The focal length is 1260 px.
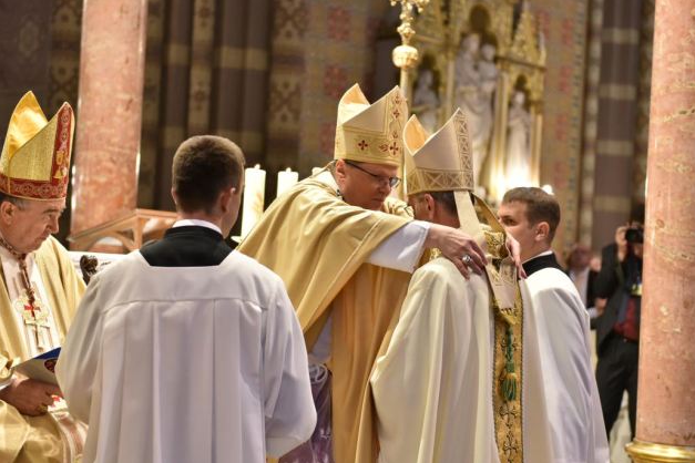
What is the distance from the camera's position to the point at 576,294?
14.2ft

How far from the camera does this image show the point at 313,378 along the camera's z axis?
13.7 ft

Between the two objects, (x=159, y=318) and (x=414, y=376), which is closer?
(x=159, y=318)

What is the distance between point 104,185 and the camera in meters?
8.52

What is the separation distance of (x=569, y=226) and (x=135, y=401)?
39.0 feet

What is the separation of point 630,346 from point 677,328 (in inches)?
63.3

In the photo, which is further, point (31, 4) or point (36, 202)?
point (31, 4)

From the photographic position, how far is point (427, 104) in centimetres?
1218

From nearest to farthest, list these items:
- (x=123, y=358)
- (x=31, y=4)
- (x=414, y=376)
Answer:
(x=123, y=358)
(x=414, y=376)
(x=31, y=4)

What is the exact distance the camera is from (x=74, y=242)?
8125 mm

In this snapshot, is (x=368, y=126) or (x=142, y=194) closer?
(x=368, y=126)

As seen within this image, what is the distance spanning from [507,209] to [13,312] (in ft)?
5.79

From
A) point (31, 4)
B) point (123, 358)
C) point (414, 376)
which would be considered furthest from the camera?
point (31, 4)

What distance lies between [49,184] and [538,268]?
1705 mm

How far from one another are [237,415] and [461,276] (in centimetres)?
100

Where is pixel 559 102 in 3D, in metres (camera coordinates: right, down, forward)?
(2.44, -1.49, 14.45)

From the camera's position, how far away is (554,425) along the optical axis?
4167 millimetres

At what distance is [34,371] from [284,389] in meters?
1.00

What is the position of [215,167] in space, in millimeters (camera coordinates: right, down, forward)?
(-321, -155, 3055)

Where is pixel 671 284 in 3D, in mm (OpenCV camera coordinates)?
(1620, 263, 6277)

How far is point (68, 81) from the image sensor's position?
37.1 ft

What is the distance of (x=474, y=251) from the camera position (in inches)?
147

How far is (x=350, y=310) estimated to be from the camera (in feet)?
13.7
